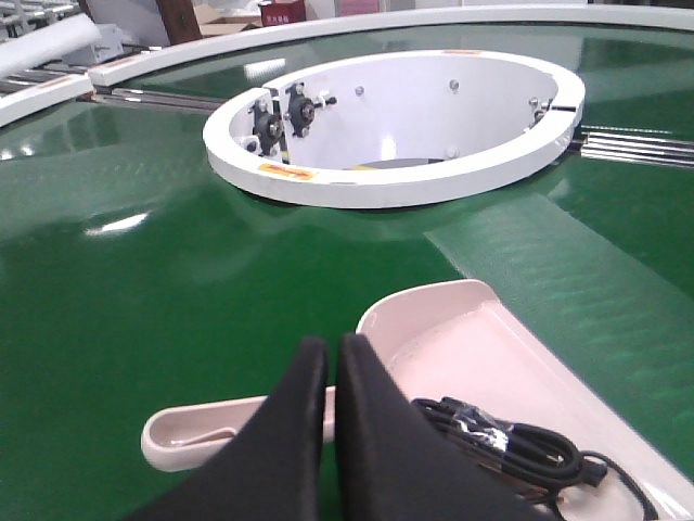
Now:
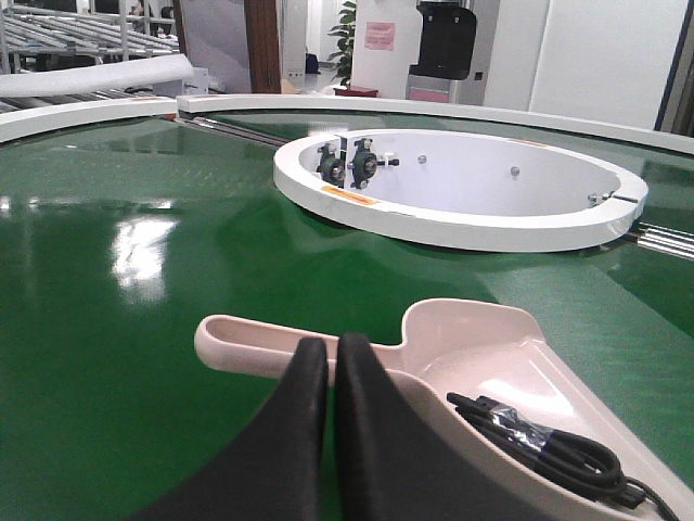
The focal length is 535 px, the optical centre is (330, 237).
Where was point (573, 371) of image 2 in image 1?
[530, 331]
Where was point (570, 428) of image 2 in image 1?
[533, 402]
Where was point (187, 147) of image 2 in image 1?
[111, 132]
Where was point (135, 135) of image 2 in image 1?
[54, 128]
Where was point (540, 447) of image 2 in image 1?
[504, 447]
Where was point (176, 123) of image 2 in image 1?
[94, 102]
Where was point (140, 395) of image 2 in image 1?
[112, 467]
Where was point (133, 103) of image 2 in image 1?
[43, 91]
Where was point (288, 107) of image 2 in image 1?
[210, 54]
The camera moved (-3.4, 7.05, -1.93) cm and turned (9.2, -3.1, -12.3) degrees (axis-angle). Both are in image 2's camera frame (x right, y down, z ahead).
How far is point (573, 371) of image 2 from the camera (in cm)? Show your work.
Same point in image 1: (530, 331)
Lens distortion: small
Without the rotation = (530, 331) rotated by (-9.2, 3.1, 12.3) degrees = (538, 473)
Parallax in y = 473 - 371 = 102 px
Pixels from centre = 473 - 237 = 236 px
Depth = (focal length * move down - pixels from centre * move ahead) / parallax = (535 * 7.05 - 236 * (-1.93)) / 102 = (3771.75 - (-455.48)) / 102 = 4227.23 / 102 = 41.4 cm
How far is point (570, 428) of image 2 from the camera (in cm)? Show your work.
Same point in image 1: (533, 402)
Lens distortion: small
Without the rotation = (533, 402) rotated by (-9.2, 3.1, 12.3) degrees = (529, 554)
Parallax in y = 554 - 428 = 126 px
Pixels from centre = 554 - 237 = 317 px
Depth = (focal length * move down - pixels from centre * move ahead) / parallax = (535 * 7.05 - 317 * (-1.93)) / 126 = (3771.75 - (-611.81)) / 126 = 4383.56 / 126 = 34.8 cm
